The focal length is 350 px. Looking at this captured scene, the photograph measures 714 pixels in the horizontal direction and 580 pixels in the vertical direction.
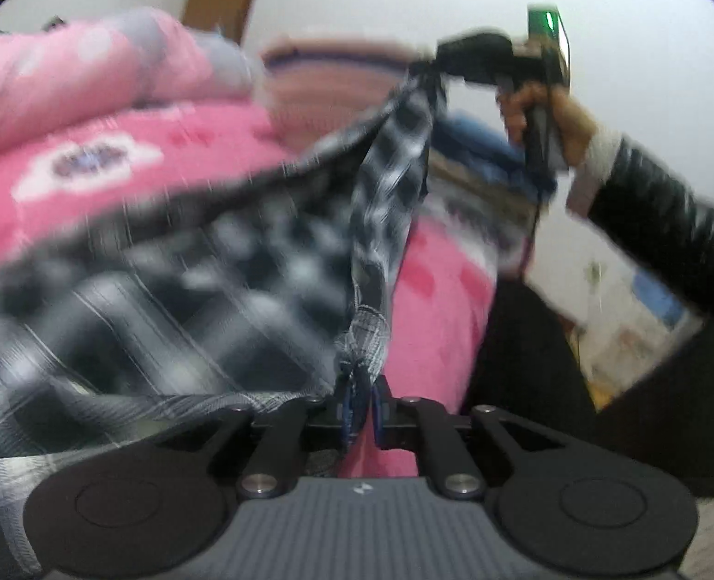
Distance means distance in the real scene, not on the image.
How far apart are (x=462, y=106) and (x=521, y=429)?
4.794 feet

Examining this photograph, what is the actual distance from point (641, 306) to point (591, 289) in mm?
294

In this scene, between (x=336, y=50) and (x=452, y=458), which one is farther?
(x=336, y=50)

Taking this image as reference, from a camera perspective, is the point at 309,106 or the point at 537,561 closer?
the point at 537,561

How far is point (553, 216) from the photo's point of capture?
52.22 inches

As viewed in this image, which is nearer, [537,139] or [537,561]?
[537,561]

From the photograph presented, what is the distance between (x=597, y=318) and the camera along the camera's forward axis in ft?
4.352

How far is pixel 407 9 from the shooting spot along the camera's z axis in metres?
1.158

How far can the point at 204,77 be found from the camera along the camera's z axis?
75.7 centimetres

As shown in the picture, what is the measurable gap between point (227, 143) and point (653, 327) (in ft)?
5.247

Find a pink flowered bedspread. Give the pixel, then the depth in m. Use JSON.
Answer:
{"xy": [128, 158], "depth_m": 0.386}

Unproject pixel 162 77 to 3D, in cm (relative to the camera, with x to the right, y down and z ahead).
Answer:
(-48.7, -53.2, 65.1)

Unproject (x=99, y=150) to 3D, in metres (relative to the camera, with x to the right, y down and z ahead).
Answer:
(-0.393, -0.215, 0.391)

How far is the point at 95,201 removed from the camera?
0.920ft

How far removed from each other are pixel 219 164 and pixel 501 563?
0.481 m

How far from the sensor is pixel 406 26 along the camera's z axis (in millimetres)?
1204

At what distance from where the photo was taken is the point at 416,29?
1192 mm

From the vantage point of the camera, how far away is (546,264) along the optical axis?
1.426 m
